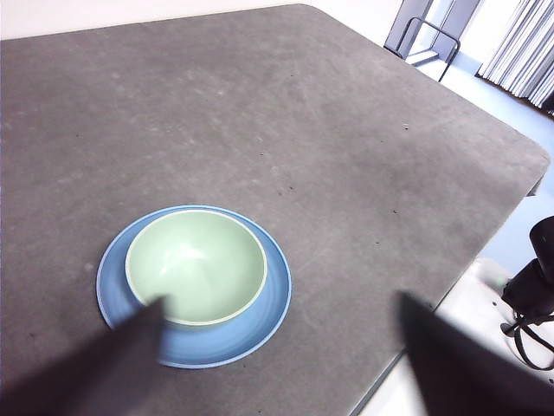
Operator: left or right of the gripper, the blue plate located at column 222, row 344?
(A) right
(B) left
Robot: B
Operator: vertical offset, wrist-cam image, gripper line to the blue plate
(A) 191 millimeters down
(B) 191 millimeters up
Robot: A
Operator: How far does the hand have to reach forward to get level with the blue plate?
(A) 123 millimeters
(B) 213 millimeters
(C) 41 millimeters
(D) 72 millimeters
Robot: B
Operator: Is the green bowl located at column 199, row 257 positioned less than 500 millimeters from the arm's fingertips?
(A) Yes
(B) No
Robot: A
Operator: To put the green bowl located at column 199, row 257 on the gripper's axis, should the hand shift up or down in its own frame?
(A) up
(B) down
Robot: B
